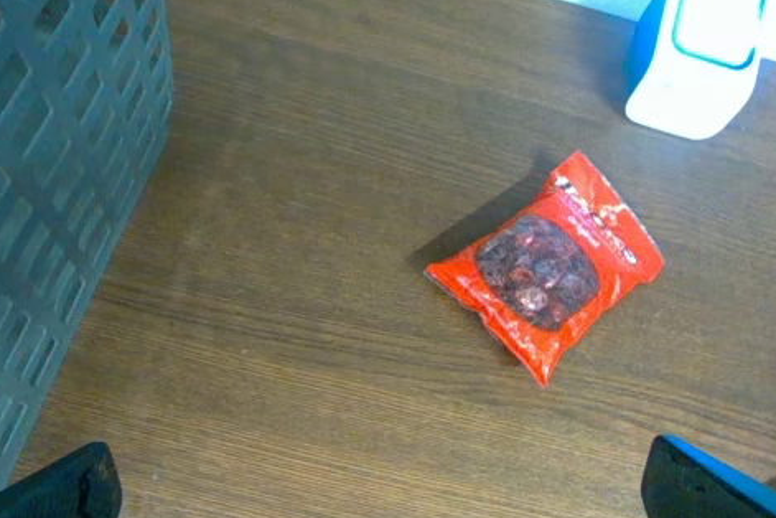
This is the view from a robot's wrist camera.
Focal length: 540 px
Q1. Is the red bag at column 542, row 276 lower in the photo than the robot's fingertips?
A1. no

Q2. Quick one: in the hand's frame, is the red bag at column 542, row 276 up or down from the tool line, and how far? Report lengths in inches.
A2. down: 3.7in

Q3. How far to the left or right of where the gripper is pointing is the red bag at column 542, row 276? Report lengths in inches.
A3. right: 4.4in

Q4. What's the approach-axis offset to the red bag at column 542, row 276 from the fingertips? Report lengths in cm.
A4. 27.3cm

